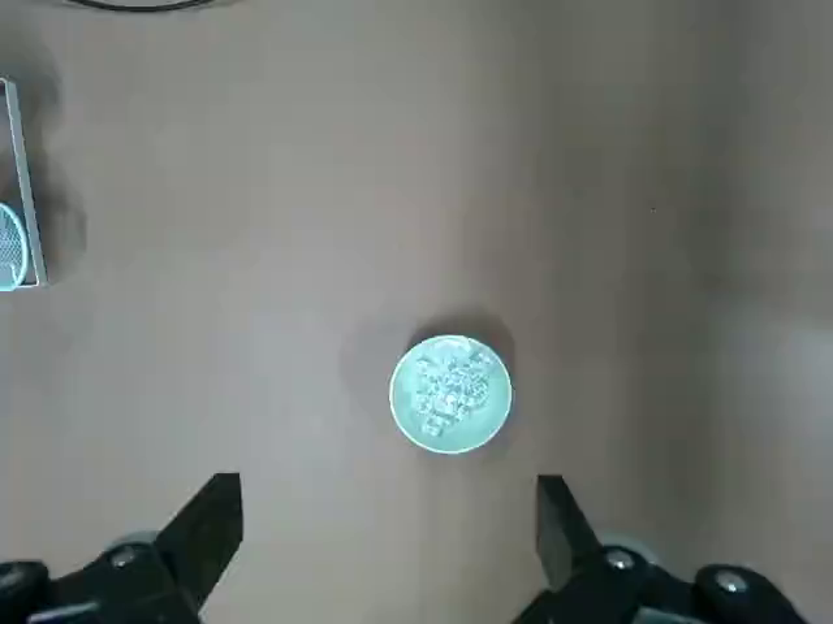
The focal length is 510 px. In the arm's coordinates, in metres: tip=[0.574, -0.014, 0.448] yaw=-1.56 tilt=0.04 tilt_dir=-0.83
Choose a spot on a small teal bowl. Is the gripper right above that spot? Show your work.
Small teal bowl: at (470, 434)
Going straight down, the gripper lands at: (407, 324)
Gap right in the picture ≈ 0.073 m
Gap up in the picture ≈ -0.127 m
Picture right, in the arm's axes = (cos(yaw), sin(yaw)) = (cos(-1.56), sin(-1.56)) = (0.011, -1.000)
Picture up, in the arm's axes = (-sin(yaw), cos(yaw)) = (1.000, 0.011)
Move = gap right × picture right + gap up × picture up = 0.073 × (0.011, -1.000) + (-0.127) × (1.000, 0.011) = (-0.126, -0.074) m
New position = tip + move = (0.574, -0.014) + (-0.126, -0.074) = (0.448, -0.088) m
Distance to move = √((-0.126)² + (-0.074)²) = 0.146 m
Lined up (within 0.02 m)? 0.146 ≥ 0.02, so no
